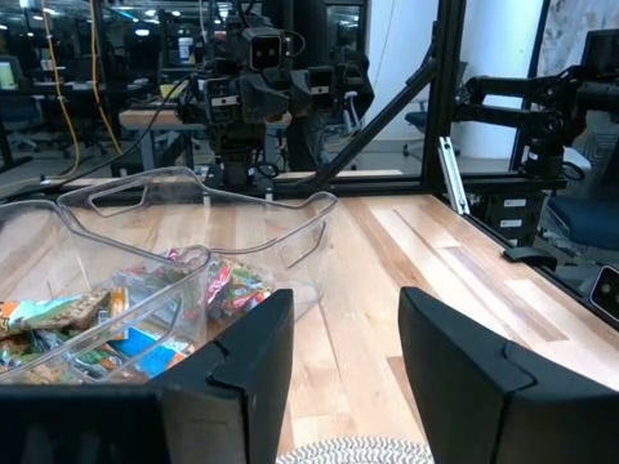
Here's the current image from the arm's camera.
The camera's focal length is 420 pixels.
The depth of pixel x=516, y=44 is three hundred sixteen centimetres.
Pixel x=516, y=44 lies at a distance from pixel x=108, y=208 of about three hundred forty-one centimetres.
The range from the camera to pixel x=592, y=240 is one hundred fifty-eight centimetres.
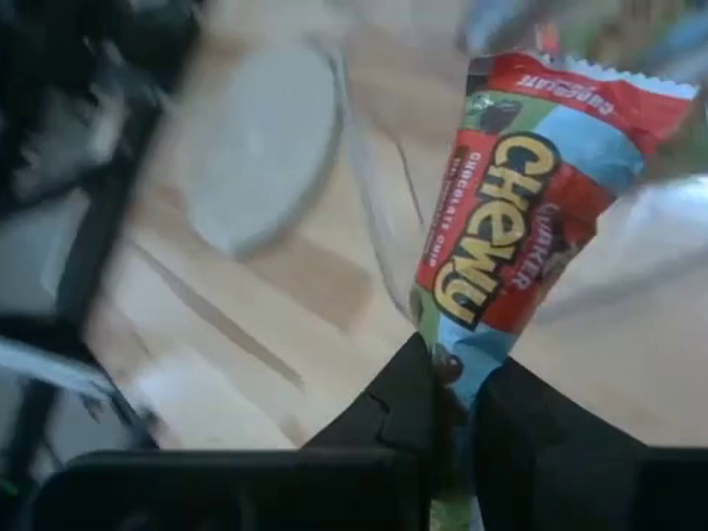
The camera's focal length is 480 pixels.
The depth of pixel x=266, y=316 is thirty-nine centimetres.
Pixel x=431, y=257 lies at a distance from pixel x=266, y=316 of about thirty-two centimetres.
The range from the camera to pixel x=96, y=431 is fifty-four centimetres.
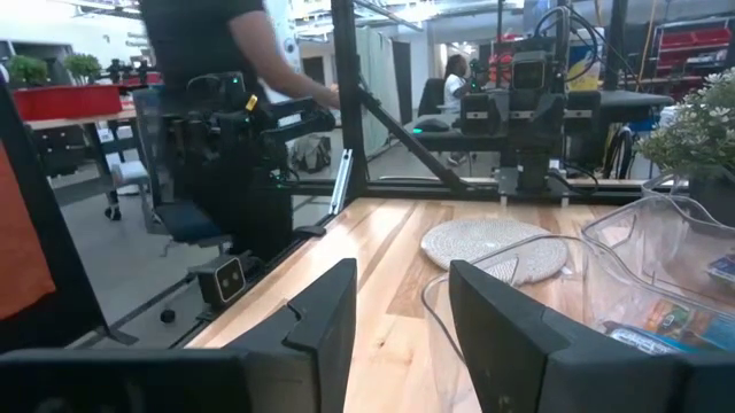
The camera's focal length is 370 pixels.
The depth of pixel x=114, y=290 is two hundred eighteen centimetres.
Pixel x=48, y=303 lies at a distance from pixel x=587, y=137 of about two hundred six centimetres.
The range from the camera to pixel x=527, y=328 is seven centimetres.
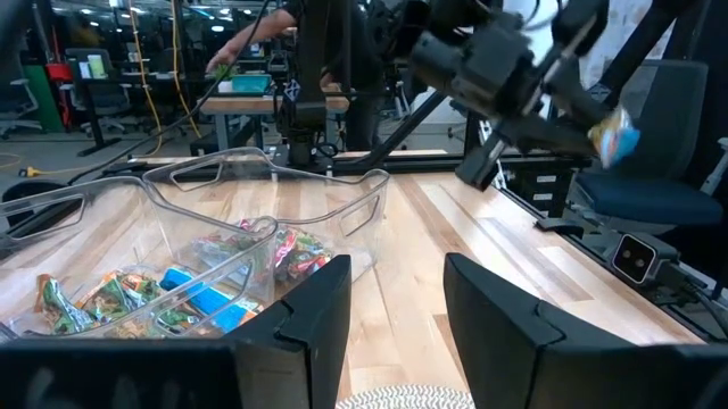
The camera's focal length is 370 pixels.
The depth of pixel x=661, y=99 is one hundred seventy-eight centimetres.
Pixel x=548, y=292 lies at a distance from pixel x=126, y=65 of about four hundred forty-three centimetres.
The range from the camera to pixel x=548, y=292 is forty centimetres.
